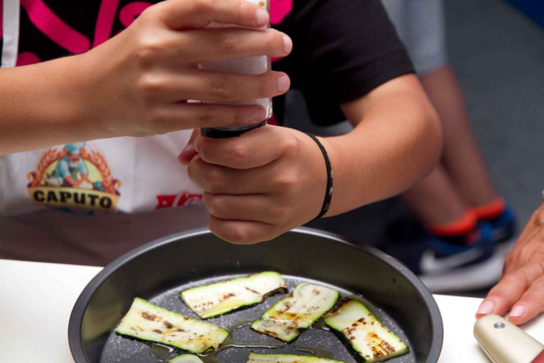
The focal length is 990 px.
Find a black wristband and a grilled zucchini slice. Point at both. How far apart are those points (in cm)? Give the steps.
Black wristband: pixel (328, 178), depth ≈ 84.0 cm
Grilled zucchini slice: pixel (169, 328), depth ≈ 82.3 cm
Difference in the image plane ≈ 18.3 cm
Depth difference = 84.0 − 82.3 = 1.7 cm
Straight-line distance = √(difference in the image plane² + depth difference²) = √(18.3² + 1.7²) = 18.4 cm
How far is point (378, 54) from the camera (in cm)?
99.8
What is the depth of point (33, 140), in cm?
79.9
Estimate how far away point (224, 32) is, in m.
0.686
